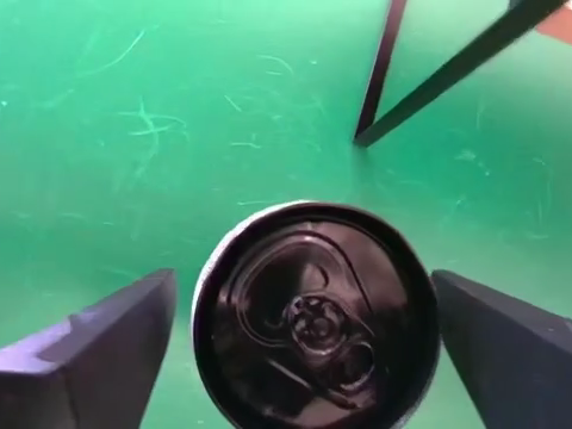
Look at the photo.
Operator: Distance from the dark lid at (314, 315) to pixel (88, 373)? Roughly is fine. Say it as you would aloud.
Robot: five centimetres
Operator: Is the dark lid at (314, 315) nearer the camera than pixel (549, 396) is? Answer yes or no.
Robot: no
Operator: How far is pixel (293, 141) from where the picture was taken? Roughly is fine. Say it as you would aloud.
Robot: twenty-five centimetres
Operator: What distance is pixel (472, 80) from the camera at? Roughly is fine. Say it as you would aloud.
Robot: twenty-eight centimetres
